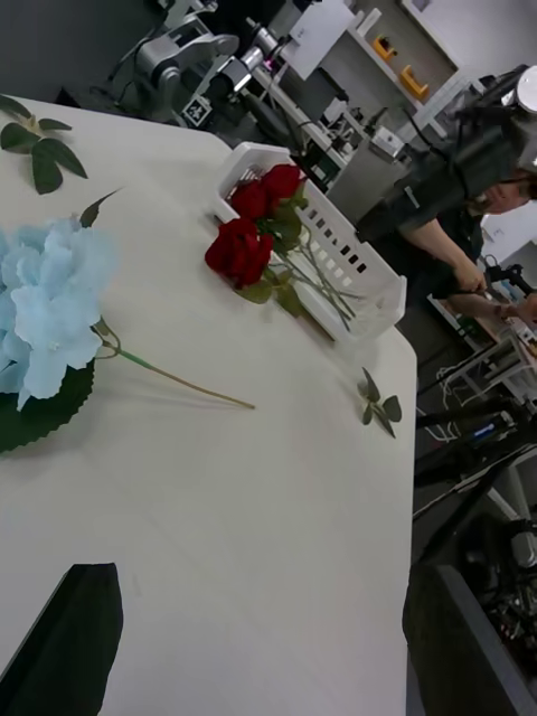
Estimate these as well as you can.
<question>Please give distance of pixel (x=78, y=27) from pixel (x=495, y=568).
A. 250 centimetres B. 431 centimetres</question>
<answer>B</answer>
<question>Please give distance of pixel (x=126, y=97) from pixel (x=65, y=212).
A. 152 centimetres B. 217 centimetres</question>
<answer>B</answer>
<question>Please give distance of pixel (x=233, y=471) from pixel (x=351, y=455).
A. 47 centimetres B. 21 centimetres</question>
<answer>B</answer>
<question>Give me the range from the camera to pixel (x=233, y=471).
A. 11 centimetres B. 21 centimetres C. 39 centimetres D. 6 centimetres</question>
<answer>C</answer>
